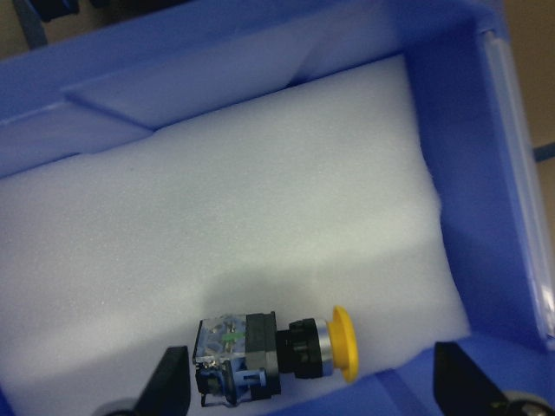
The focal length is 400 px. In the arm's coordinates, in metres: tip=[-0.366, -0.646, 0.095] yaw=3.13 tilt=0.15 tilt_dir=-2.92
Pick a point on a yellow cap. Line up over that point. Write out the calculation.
Yellow cap: at (340, 328)
Where the gripper would land: (295, 325)
Gap right in the picture ≈ 0.020 m
Gap up in the picture ≈ -0.001 m
Picture right, in the arm's axes = (cos(yaw), sin(yaw)) = (cos(3.13), sin(3.13)) = (-1.000, 0.012)
Picture up, in the arm's axes = (-sin(yaw), cos(yaw)) = (-0.012, -1.000)
Move = gap right × picture right + gap up × picture up = 0.020 × (-1.000, 0.012) + (-0.001) × (-0.012, -1.000) = (-0.020, 0.001) m
New position = tip + move = (-0.366, -0.646) + (-0.020, 0.001) = (-0.386, -0.645) m
Length of the move = √((-0.020)² + 0.001²) = 0.02002 m
Lined up before the move (within 0.02 m)? 0.02002 ≥ 0.02, so no
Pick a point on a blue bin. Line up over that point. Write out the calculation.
Blue bin: at (132, 78)
Where the gripper would land: (295, 325)
Gap right in the picture ≈ -0.054 m
Gap up in the picture ≈ 0.096 m
Picture right, in the arm's axes = (cos(yaw), sin(yaw)) = (cos(3.13), sin(3.13)) = (-1.000, 0.012)
Picture up, in the arm's axes = (-sin(yaw), cos(yaw)) = (-0.012, -1.000)
Move = gap right × picture right + gap up × picture up = -0.054 × (-1.000, 0.012) + 0.096 × (-0.012, -1.000) = (0.053, -0.097) m
New position = tip + move = (-0.366, -0.646) + (0.053, -0.097) = (-0.313, -0.743) m
Length of the move = √(0.053² + (-0.097)²) = 0.111 m
Lined up before the move (within 0.02 m)? 0.111 ≥ 0.02, so no
